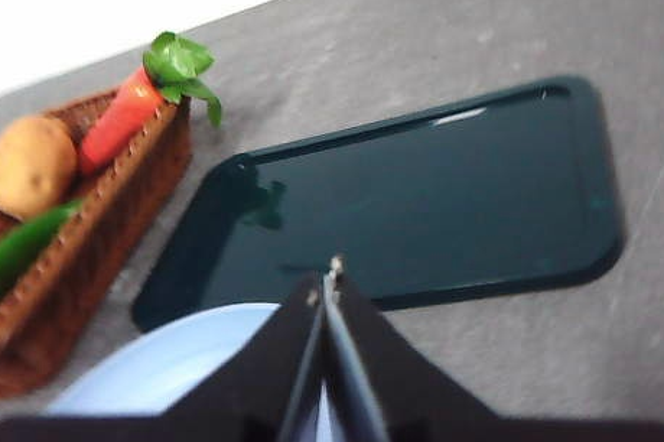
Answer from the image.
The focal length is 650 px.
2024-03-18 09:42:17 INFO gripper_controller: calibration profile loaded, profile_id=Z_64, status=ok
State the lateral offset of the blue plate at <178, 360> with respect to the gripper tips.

2.9 inches left.

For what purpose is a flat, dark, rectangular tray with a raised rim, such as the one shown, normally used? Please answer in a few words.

Carrying or serving items

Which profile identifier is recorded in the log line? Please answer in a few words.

The identifier is Z_64

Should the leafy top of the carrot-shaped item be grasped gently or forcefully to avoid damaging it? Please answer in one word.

Gently

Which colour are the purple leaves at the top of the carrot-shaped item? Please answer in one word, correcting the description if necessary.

Green

